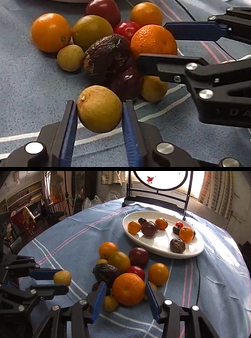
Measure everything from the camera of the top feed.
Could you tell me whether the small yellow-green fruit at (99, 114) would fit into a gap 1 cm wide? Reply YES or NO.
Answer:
NO
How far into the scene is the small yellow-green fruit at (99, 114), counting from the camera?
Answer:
The depth is 107 mm.
